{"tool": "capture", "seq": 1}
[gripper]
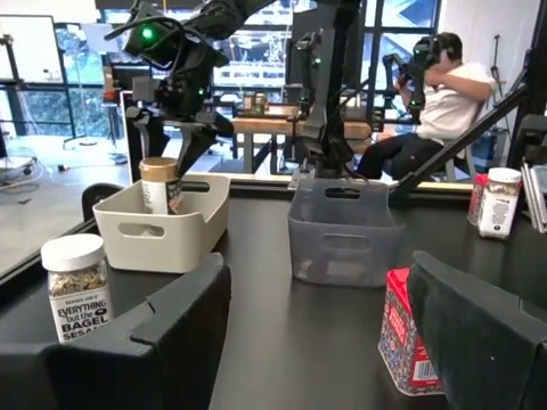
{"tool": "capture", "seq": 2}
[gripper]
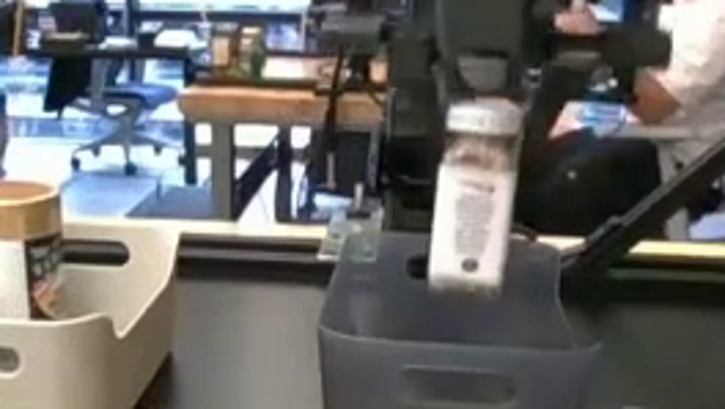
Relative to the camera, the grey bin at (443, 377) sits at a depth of 46.4 cm.
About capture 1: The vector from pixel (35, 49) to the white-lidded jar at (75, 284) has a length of 426.5 cm.
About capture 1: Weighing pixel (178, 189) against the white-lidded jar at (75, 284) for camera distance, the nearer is the white-lidded jar at (75, 284).
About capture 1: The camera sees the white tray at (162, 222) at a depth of 47.0 cm.
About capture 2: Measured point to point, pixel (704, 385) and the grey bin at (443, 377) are 26.3 cm apart.
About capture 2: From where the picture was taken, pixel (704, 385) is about 63.3 cm away.
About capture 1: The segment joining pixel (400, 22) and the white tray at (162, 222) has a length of 394.5 cm.
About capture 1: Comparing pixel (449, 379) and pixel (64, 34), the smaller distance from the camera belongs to pixel (449, 379).
